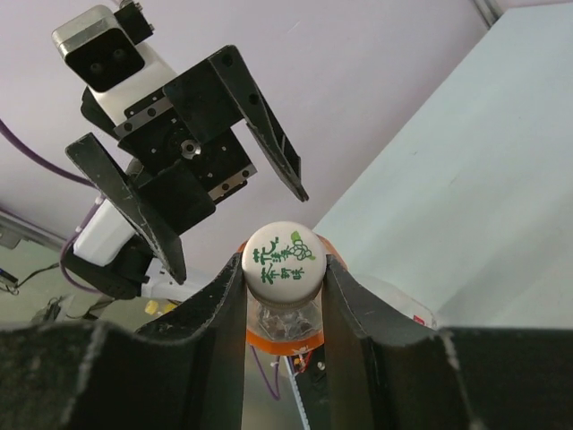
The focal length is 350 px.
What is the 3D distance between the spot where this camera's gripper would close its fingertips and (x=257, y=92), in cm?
14.8

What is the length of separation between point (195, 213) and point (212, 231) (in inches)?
24.23

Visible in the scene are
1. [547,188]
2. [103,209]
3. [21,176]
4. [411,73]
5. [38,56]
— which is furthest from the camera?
[411,73]

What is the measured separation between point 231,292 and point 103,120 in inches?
12.41

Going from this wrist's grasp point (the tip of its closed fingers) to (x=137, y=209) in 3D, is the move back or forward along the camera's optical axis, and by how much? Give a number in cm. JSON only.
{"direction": "forward", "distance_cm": 8.7}

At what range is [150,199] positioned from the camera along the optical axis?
27.7 centimetres

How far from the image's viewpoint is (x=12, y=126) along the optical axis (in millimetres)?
672

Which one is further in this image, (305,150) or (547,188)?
(305,150)

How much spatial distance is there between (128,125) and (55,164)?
587mm

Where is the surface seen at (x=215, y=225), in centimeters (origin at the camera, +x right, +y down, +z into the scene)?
(-19.0, 2.0, 88.9)

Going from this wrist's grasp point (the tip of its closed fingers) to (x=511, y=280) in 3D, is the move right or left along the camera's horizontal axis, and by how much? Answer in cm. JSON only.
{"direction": "right", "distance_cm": 29.5}

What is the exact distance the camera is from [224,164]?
0.297 meters

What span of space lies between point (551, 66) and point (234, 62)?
24.27 inches

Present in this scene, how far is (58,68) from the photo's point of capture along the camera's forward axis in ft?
2.142

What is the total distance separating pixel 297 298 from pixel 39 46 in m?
0.782

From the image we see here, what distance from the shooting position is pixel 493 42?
2.421 feet

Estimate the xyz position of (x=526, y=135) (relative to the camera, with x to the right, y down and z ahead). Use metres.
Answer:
(0.383, -0.132, 0.561)

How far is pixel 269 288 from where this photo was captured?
99 millimetres

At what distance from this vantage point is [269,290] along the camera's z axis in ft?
0.320

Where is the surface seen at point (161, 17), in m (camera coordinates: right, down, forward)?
(-0.247, -0.383, 0.663)

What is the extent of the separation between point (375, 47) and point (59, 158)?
72.2 centimetres

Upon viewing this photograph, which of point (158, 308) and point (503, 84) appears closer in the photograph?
point (503, 84)

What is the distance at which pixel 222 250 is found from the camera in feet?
3.042

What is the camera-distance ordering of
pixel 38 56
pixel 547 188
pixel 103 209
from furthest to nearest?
pixel 38 56
pixel 547 188
pixel 103 209

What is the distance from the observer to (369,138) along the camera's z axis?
0.882 meters

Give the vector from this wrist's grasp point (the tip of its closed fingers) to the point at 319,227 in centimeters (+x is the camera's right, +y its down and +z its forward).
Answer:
(7.3, 0.7, 72.6)

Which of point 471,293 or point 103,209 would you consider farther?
point 471,293
